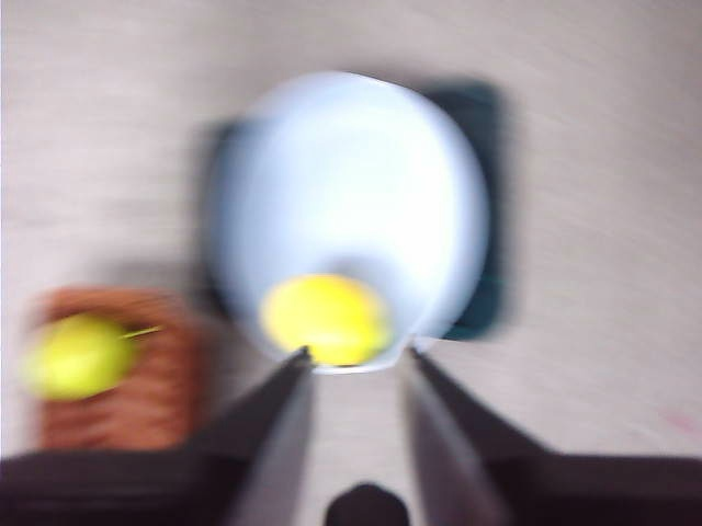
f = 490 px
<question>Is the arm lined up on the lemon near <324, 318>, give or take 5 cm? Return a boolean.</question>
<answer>false</answer>
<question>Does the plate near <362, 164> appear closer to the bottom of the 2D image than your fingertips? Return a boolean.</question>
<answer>false</answer>
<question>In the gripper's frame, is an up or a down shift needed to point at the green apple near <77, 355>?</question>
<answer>down</answer>
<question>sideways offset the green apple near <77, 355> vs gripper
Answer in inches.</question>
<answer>left: 9.2 in</answer>
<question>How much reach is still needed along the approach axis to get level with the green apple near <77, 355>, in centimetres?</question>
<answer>25.0 cm</answer>
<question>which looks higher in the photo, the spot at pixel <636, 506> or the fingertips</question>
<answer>the fingertips</answer>
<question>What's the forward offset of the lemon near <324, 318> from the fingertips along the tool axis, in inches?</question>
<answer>6.4 in</answer>
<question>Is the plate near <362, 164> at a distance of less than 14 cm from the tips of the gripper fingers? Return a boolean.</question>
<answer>false</answer>
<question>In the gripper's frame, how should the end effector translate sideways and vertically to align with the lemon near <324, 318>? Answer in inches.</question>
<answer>left: 0.9 in, down: 2.7 in</answer>
